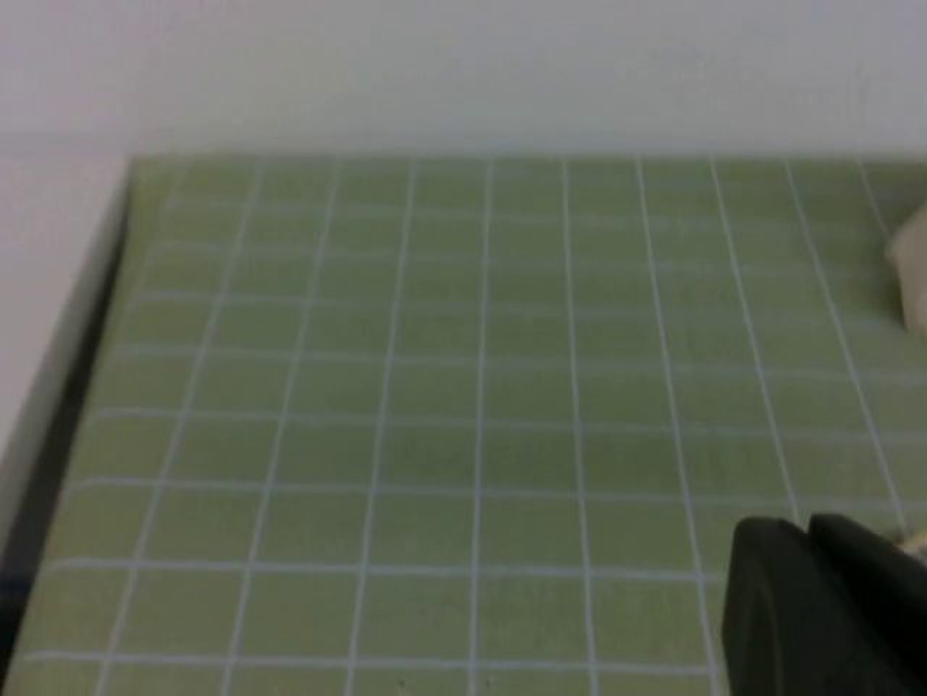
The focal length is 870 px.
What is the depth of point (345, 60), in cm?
54.8
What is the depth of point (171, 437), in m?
0.435
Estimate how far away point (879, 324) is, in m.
0.494
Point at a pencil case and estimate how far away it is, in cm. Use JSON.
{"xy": [913, 261], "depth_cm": 47.7}
